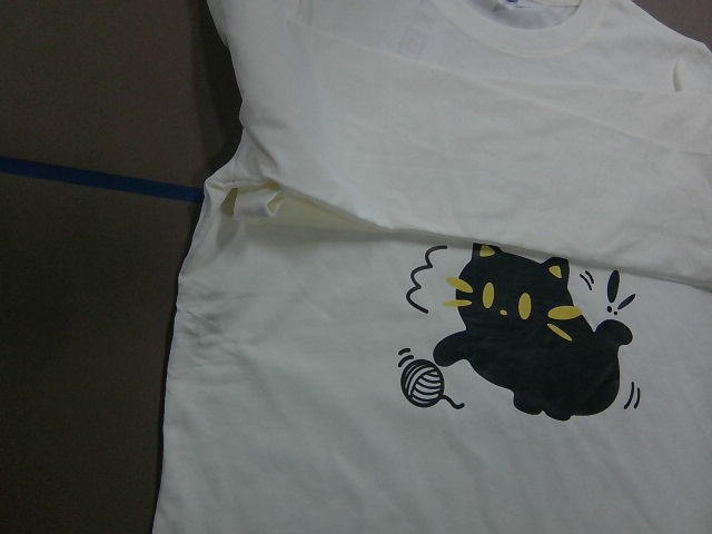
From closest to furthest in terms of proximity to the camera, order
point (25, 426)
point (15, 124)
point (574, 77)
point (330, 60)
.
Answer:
point (25, 426), point (15, 124), point (330, 60), point (574, 77)

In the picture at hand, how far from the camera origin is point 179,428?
0.967 ft

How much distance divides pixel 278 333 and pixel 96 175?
0.482ft

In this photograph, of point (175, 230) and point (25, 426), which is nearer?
point (25, 426)

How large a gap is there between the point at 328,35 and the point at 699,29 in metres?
0.390

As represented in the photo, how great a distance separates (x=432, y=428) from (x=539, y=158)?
231 millimetres

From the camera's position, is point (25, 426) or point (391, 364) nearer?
point (25, 426)

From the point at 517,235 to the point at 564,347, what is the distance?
89 millimetres

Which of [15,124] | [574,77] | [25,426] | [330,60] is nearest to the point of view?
[25,426]

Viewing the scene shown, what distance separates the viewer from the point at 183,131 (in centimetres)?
33.7

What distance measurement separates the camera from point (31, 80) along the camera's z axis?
31.6cm

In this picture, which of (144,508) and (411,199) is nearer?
(144,508)

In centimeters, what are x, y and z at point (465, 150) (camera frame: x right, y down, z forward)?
(8.4, -9.2, 39.7)

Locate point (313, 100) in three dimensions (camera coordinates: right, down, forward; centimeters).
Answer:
(-3.1, -11.9, 36.4)

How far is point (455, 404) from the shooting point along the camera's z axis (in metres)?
0.344

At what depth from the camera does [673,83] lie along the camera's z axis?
48.6 cm

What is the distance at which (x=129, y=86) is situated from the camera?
13.11 inches

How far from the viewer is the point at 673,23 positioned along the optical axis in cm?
50.3

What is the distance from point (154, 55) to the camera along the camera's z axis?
0.343 m

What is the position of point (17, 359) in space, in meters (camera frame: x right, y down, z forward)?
(-0.185, 0.049, 0.281)

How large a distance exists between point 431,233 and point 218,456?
200 mm

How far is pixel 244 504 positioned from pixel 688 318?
37.0 centimetres

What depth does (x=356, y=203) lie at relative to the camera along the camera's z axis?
1.136 feet
